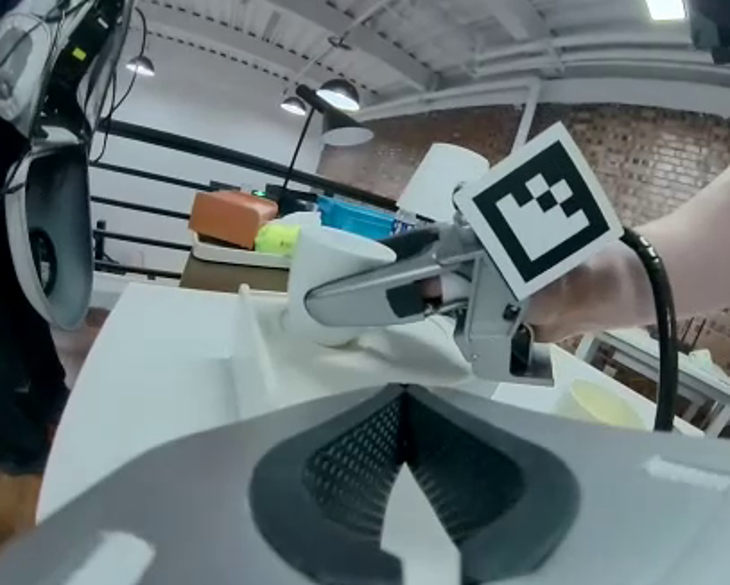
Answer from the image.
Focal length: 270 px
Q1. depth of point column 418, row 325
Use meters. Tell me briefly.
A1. About 0.293 m from the camera.

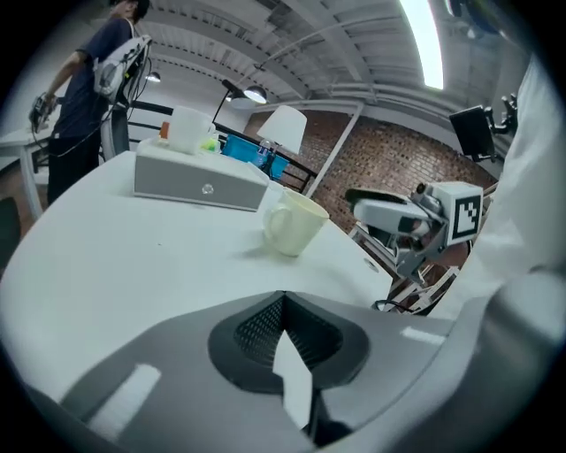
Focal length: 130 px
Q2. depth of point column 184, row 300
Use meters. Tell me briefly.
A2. About 0.094 m from the camera.

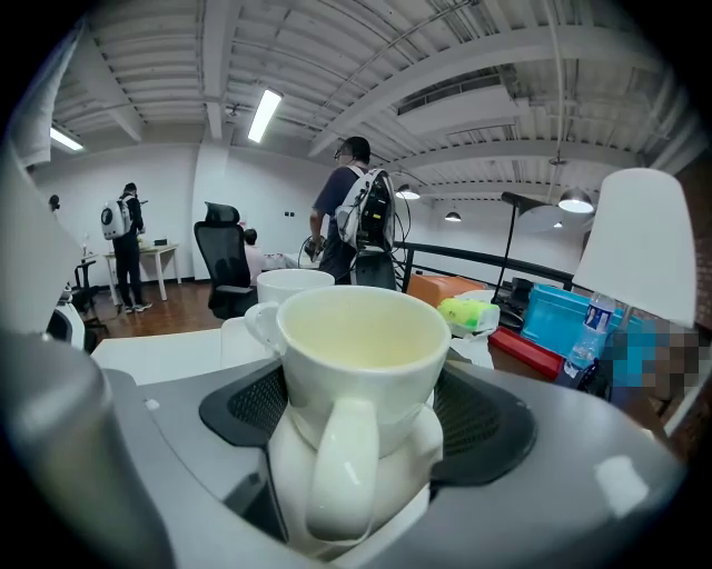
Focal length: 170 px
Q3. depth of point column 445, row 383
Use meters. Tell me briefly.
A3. About 0.068 m from the camera.

